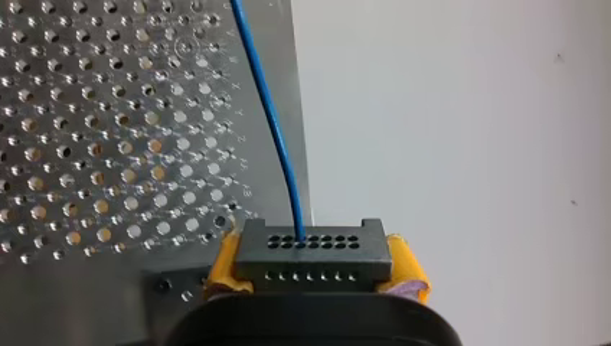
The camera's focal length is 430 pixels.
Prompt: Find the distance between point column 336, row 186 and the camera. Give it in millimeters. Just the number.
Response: 369

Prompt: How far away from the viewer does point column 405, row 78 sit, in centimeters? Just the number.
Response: 37.4

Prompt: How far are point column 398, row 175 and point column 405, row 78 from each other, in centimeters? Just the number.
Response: 8.3

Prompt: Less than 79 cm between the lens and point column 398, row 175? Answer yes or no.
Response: yes

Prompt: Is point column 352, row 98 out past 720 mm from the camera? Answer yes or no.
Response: no

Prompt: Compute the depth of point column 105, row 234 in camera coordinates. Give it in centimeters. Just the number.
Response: 30.8

